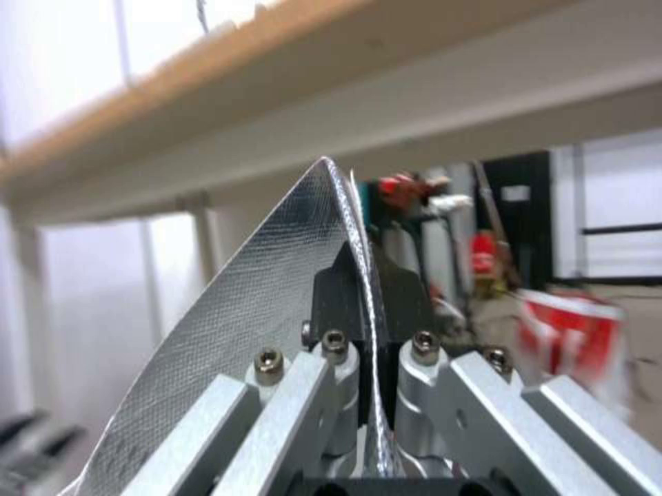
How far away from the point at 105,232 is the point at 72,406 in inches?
18.42

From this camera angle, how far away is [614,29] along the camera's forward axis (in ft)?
0.670

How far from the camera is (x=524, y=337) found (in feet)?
3.924

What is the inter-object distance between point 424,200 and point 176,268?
99.7cm

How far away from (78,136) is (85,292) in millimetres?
1051

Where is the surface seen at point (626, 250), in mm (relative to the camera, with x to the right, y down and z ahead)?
(2030, -4, 2308)

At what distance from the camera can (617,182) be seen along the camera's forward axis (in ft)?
7.668

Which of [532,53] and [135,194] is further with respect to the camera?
[135,194]

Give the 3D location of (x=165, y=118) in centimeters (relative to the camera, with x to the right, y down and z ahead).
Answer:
(-15.6, -9.2, 31.1)

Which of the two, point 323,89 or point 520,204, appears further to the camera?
point 520,204

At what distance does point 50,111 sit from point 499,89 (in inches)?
55.62

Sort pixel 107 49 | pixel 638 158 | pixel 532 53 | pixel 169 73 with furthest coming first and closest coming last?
pixel 638 158
pixel 107 49
pixel 169 73
pixel 532 53

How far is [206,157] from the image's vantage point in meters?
0.379

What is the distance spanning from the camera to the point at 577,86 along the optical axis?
220 mm

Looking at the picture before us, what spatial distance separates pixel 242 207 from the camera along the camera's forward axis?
1149mm

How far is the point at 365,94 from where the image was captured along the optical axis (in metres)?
0.281

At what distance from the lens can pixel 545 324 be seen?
1.130 meters

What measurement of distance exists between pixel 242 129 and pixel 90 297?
1.190 meters

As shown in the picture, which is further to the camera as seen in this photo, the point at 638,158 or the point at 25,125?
the point at 638,158

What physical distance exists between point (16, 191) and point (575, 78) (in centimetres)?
73.2

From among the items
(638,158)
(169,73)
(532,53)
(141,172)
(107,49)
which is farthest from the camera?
(638,158)

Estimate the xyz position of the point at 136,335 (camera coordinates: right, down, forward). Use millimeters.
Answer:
(-796, 256, 1355)

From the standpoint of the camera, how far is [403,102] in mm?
271
